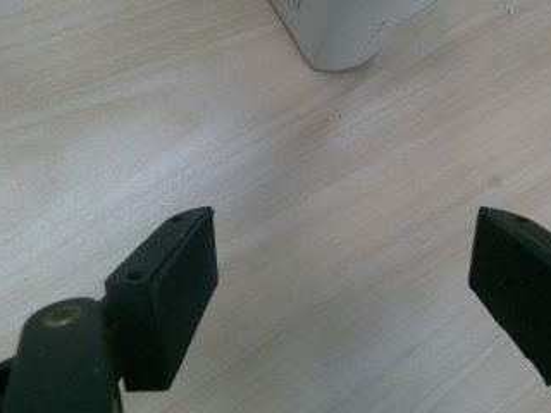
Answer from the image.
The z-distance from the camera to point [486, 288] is eighty-eight millimetres.
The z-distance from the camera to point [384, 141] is one hundred seventy-four millimetres.
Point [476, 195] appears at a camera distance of one hundred seventy-eight millimetres.
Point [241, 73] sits one hundred sixty-nine millimetres from the camera.
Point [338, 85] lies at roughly one hundred seventy-five millimetres from the camera.
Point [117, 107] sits one hundred fifty-nine millimetres from the camera.
